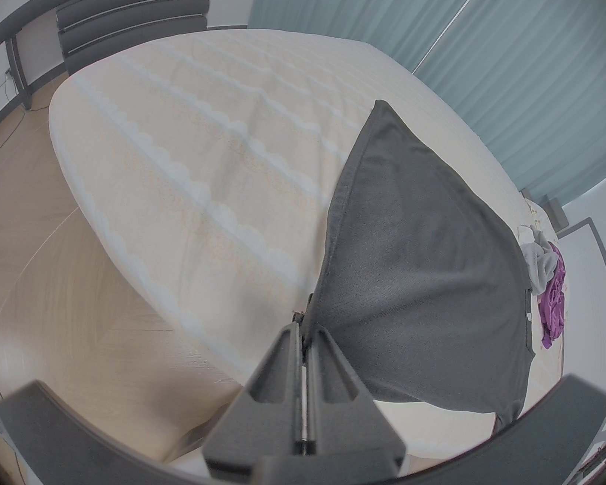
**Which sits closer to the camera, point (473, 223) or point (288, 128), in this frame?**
point (288, 128)

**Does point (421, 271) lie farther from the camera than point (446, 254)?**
nope

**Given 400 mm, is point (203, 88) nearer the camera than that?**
yep

